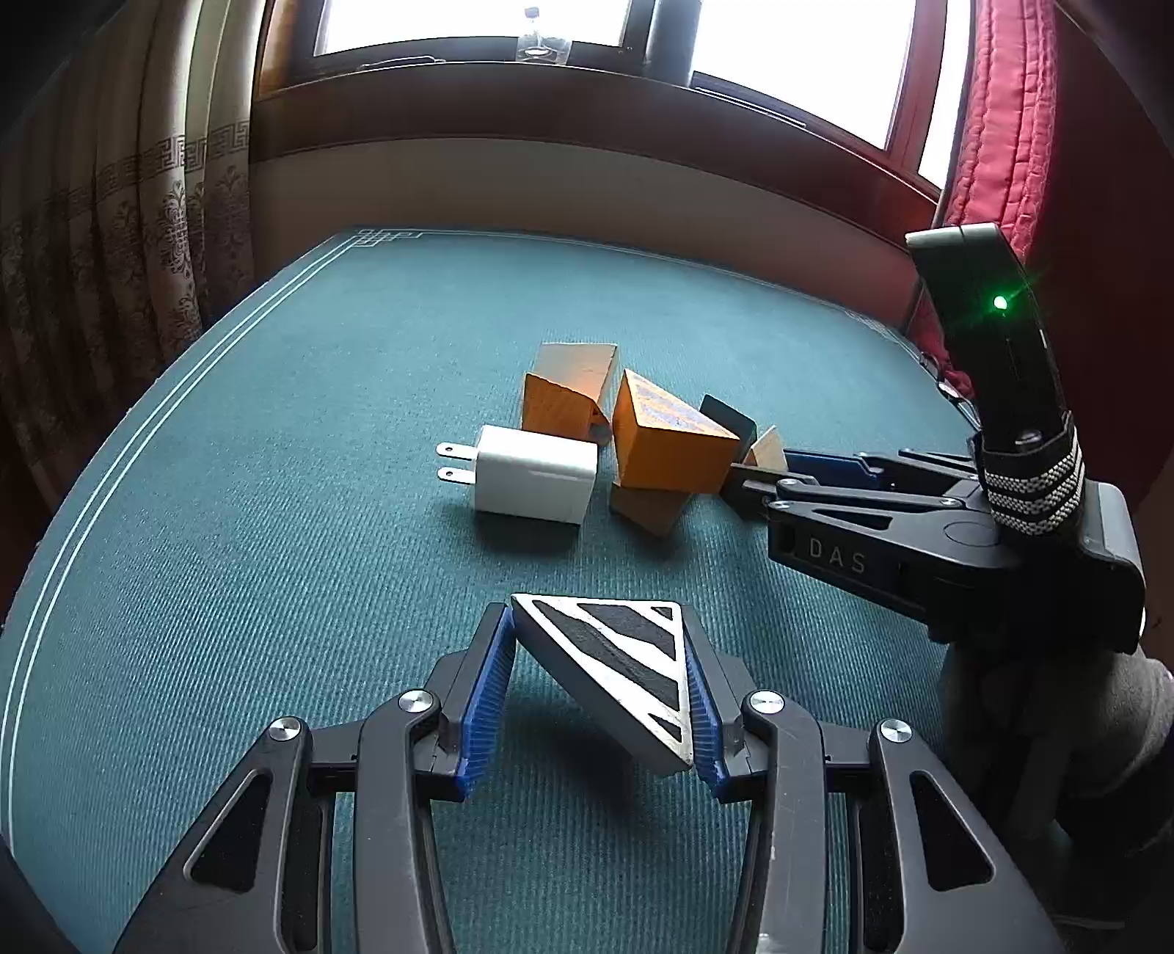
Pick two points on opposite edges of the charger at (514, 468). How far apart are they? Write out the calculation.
True span ≈ 3.1 cm
Edge pixels: (507, 514), (521, 430)
Span in the image = √((521 - 507)² + (514 - 430)²) = 85 px
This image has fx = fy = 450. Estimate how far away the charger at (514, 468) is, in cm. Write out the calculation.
Depth = focal length · true span / span in the image = 450 · 3.1 / 85 = 16.4 cm
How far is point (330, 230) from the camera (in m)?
0.475
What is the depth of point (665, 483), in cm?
17.4
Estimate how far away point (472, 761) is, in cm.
7.1
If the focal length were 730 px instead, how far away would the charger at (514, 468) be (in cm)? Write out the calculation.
Depth = focal length · true span / span in the image = 730 · 3.1 / 85 = 26.6 cm
